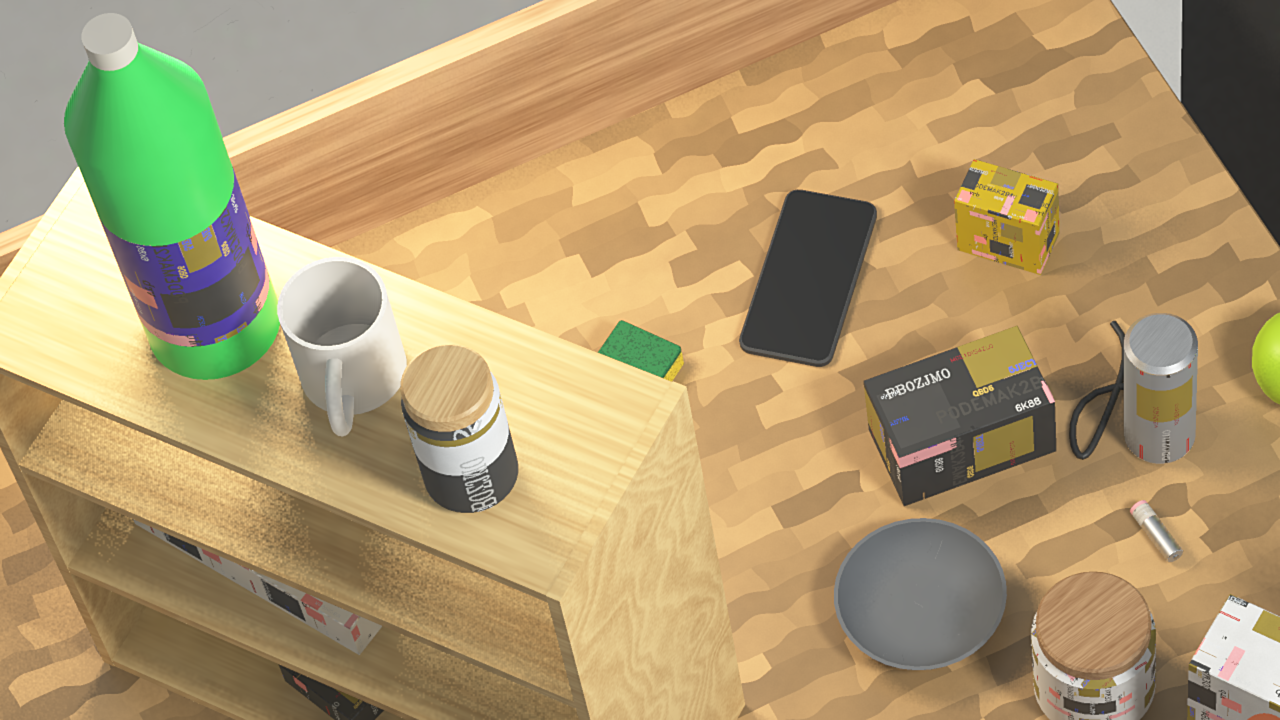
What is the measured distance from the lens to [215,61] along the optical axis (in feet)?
13.698

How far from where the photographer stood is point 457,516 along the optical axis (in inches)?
94.52

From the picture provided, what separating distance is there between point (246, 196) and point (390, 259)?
14.3cm

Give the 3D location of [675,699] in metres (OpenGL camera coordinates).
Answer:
(0.024, -0.233, -2.646)

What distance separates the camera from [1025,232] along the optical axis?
9.616 ft

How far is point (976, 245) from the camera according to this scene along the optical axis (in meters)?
2.976

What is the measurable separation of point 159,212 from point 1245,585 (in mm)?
919

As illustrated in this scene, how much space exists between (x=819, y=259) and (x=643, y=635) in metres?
0.546

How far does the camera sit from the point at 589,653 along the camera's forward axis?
2446 mm

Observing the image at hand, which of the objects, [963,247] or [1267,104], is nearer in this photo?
[963,247]

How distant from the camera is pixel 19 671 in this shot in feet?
9.461

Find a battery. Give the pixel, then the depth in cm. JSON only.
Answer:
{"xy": [1156, 531], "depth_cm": 282.7}

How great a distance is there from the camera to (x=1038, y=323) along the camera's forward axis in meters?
2.950

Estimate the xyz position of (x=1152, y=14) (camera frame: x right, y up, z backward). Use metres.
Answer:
(0.542, 0.365, -4.074)

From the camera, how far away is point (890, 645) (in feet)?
9.219

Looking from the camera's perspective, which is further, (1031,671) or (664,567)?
(1031,671)

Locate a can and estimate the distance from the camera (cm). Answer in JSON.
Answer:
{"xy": [1160, 387], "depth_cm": 277.7}

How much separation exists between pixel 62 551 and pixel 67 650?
17.7 cm

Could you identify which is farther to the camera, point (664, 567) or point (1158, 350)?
point (1158, 350)
